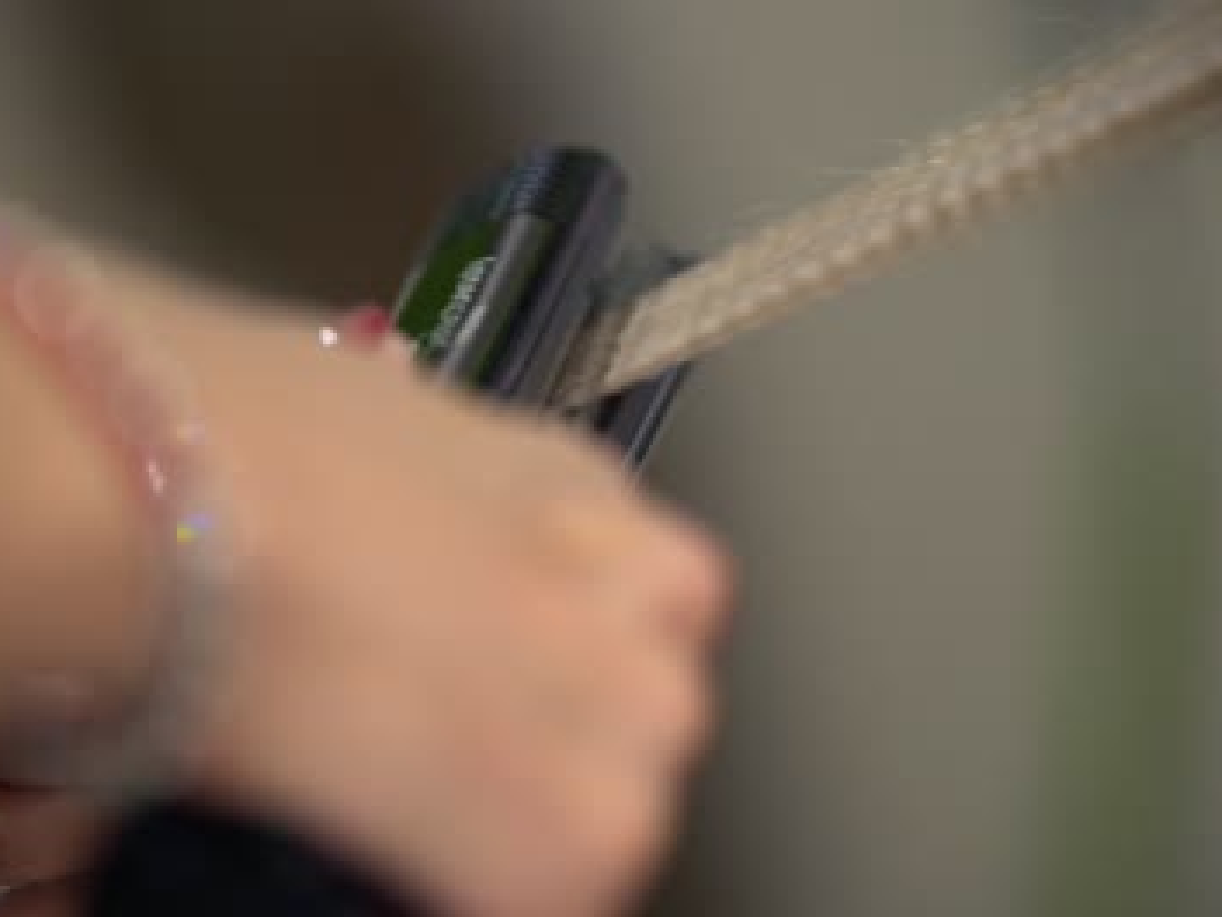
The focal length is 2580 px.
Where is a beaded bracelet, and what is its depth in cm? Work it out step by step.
Location: (140, 435)
Edges: (15, 213), (175, 769)
Apparent span = sqrt((175 - 15)**2 + (769 - 213)**2) = 579 px
True span ~ 6.0 cm
Distance = focal length * true span / apparent span = 2580 * 6.0 / 579 = 26.7 cm
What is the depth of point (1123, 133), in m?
0.317
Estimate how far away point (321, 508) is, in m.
0.270
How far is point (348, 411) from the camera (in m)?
0.277
